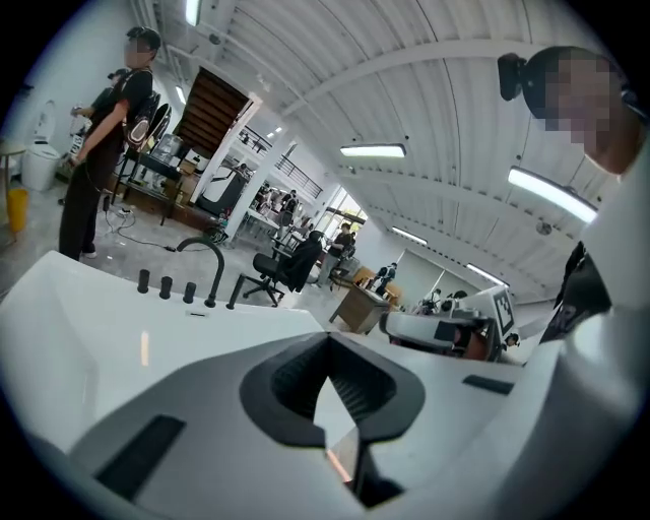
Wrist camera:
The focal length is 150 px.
### Of the two, point (291,118) and point (402,338), which is closest to the camera?
point (402,338)

### Give an estimate of the distance between point (225,149) and point (291,118).
1.3 m

### How far away from the viewer does point (225,149) sit?
2.1 m

### closer one? point (324,272) / point (327,313)
point (327,313)

### Determine whether point (216,194) is located at a distance greater than 1 m from the camera. (Y/N)
Y

### At what distance from the camera does point (232,212) appear?
2.5 m

